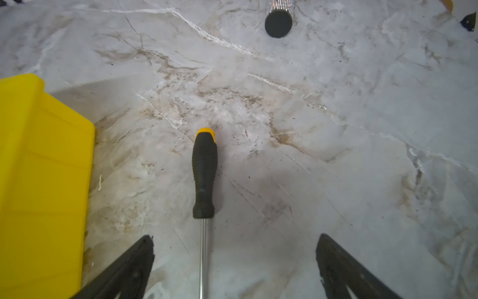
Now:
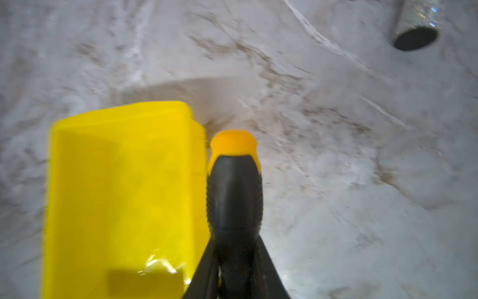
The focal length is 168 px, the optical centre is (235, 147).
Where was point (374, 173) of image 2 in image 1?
[271, 136]
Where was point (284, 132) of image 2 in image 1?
[180, 115]
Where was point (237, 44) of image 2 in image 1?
[138, 50]
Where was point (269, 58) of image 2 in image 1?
[167, 57]
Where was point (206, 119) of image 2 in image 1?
[101, 116]
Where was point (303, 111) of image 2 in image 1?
[198, 93]
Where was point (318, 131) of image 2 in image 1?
[213, 109]
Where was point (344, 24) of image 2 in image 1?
[229, 26]
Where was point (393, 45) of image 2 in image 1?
[269, 34]
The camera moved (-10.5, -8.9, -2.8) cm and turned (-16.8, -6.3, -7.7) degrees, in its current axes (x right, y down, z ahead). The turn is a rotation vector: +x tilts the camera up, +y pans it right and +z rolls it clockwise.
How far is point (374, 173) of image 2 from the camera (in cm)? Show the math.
Match in image 1: (271, 136)
Lens distortion: small
With the camera's turn undone = (271, 136) rotated by (16.8, 6.3, 7.7) degrees = (299, 90)
Shift in y = 90 - 173 = -83 px
Pixels from centre = 90 - 147 = -57 px
Depth = (focal length · move down - pixels from centre · move ahead) / shift = (168 · (-8.9) - (-57) · (-2.8)) / (-83) = (-1495.2 - 159.6) / (-83) = -1654.8 / (-83) = 19.9 cm
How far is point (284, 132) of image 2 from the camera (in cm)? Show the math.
Match in image 1: (180, 115)
Lens distortion: small
With the camera's turn undone = (180, 115) rotated by (16.8, 6.3, 7.7) degrees = (204, 54)
Shift in x = 204 - 284 = -80 px
Pixels from centre = 204 - 235 = -31 px
Depth = (focal length · move right - pixels from centre · move ahead) / shift = (168 · (-10.5) - (-31) · (-2.8)) / (-80) = (-1764 - 86.8) / (-80) = -1850.8 / (-80) = 23.1 cm
